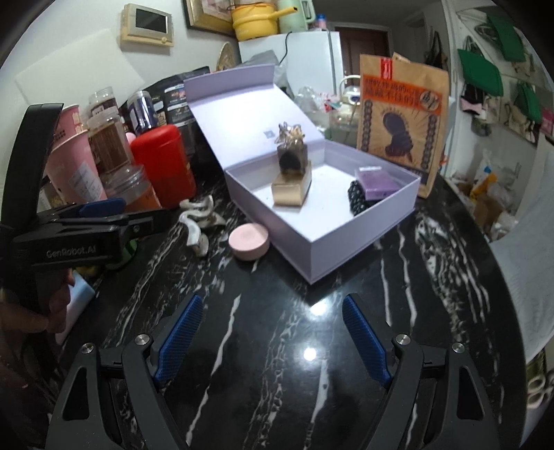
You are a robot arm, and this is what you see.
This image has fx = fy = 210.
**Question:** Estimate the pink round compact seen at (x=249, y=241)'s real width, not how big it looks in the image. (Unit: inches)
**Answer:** around 1.8 in

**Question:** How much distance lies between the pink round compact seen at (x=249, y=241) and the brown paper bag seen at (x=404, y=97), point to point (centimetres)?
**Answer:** around 32.6 cm

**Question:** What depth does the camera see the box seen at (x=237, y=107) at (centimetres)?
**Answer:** around 38.5 cm

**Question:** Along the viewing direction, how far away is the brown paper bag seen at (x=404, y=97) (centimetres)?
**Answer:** around 23.4 cm

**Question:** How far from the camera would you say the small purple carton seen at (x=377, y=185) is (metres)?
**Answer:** around 0.258 m

